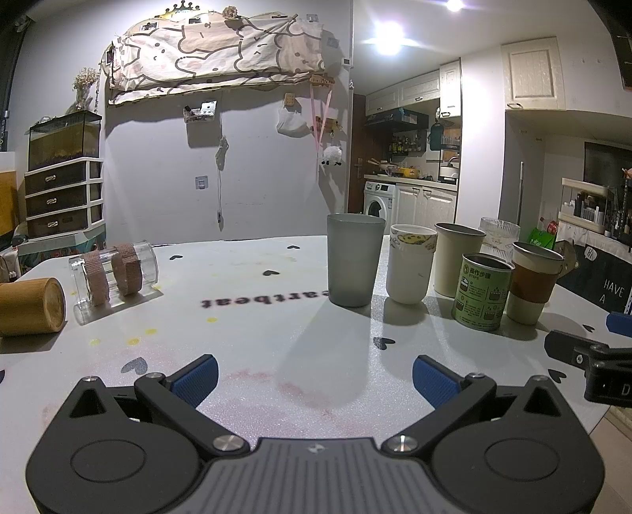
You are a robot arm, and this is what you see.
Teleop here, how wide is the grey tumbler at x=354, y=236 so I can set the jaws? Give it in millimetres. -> Side to side, the width of the grey tumbler at x=354, y=236 is about 65 mm.
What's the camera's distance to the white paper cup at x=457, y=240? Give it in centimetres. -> The estimated depth of the white paper cup at x=457, y=240 from the camera is 38 cm.
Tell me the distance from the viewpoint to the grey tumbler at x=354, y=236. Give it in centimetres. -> From the lens, the grey tumbler at x=354, y=236 is about 34 cm away.
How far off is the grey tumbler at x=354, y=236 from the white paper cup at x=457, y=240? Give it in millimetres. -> A string stretched from the white paper cup at x=457, y=240 to the grey tumbler at x=354, y=236 would measure 161 mm.
